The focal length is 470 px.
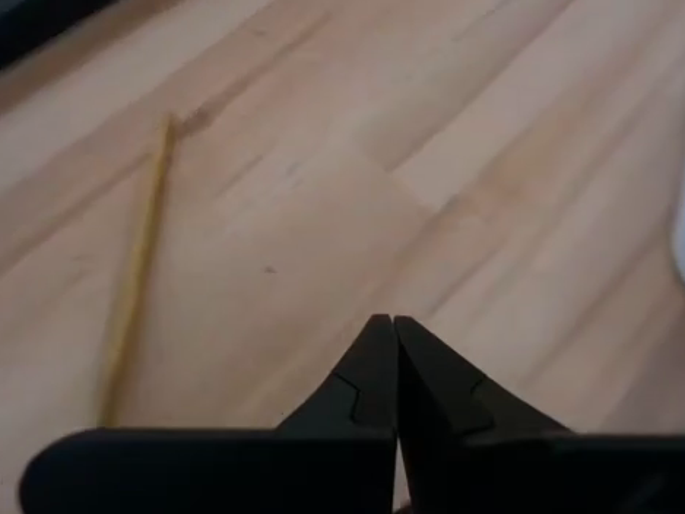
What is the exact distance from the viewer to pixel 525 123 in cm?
18.9

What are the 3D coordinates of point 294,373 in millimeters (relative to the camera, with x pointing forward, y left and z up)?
(153, 15, -38)

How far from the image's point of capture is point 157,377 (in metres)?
0.149

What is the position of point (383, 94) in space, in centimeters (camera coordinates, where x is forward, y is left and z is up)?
(18.7, -1.6, 6.4)

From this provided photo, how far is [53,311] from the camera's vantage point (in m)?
0.153

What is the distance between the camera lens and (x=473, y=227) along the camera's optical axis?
6.83 inches

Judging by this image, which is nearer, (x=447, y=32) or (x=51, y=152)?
(x=51, y=152)

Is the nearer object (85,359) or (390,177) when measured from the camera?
(85,359)

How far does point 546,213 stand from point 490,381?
124 mm

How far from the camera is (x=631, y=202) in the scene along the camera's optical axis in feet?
0.597

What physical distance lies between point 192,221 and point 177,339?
4.1 cm

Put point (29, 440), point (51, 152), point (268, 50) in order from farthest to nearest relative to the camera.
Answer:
point (268, 50)
point (51, 152)
point (29, 440)

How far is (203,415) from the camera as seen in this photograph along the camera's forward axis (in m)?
0.147

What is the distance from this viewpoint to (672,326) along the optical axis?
6.62 inches

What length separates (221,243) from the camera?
0.164 meters

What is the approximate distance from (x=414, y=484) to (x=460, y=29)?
0.605ft

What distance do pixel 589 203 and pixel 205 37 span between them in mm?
164

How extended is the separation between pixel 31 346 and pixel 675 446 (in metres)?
0.168

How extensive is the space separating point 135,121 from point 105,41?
0.038 metres

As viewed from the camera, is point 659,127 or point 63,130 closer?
point 63,130

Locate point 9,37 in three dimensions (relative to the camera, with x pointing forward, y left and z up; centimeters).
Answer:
(17.4, 12.1, 8.0)

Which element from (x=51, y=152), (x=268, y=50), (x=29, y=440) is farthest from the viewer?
(x=268, y=50)

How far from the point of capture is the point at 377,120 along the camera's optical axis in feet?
0.602
